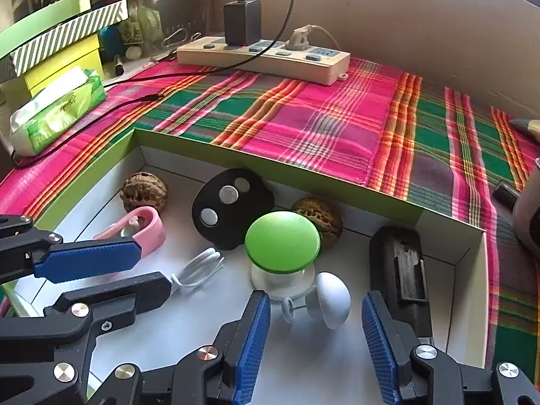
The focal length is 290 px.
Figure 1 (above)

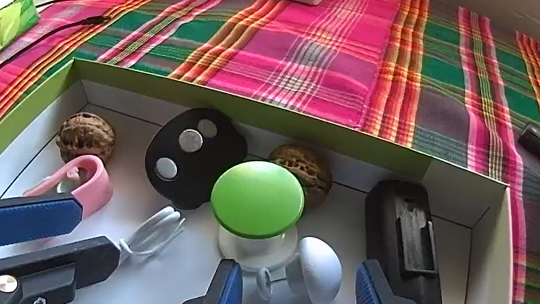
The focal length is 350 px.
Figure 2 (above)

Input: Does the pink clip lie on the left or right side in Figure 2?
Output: left
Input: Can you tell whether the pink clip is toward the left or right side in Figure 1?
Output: left
